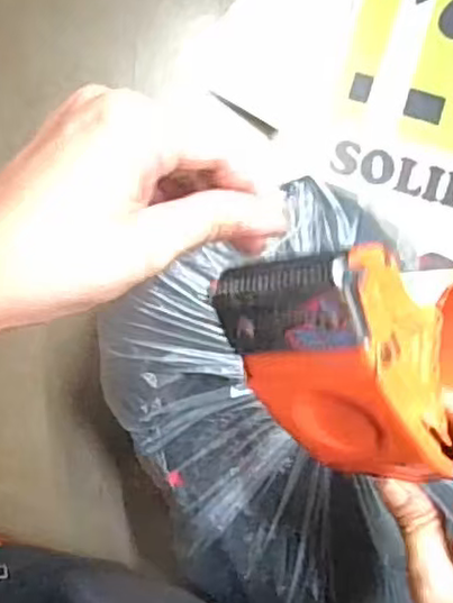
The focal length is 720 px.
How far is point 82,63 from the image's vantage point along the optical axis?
0.656 metres

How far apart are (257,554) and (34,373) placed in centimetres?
26.4

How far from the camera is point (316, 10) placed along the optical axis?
0.698 m

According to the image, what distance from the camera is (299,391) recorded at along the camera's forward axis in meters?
0.295

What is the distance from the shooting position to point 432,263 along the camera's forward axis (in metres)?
0.682

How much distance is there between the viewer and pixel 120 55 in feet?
2.164

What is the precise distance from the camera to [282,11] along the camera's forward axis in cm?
69.3

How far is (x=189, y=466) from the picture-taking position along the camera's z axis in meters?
0.476

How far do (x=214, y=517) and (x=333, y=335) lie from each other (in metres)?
0.245

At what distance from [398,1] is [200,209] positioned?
535 mm

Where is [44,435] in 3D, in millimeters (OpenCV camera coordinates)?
(-162, 119, 610)

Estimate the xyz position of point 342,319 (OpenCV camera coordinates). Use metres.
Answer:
(0.038, 0.008, 0.264)

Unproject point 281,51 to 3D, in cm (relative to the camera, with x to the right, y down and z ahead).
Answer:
(4.2, -22.0, 68.6)

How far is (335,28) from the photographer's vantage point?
69.9cm

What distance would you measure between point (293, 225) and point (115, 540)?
306 mm

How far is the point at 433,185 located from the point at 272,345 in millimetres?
453

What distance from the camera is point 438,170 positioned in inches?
27.36
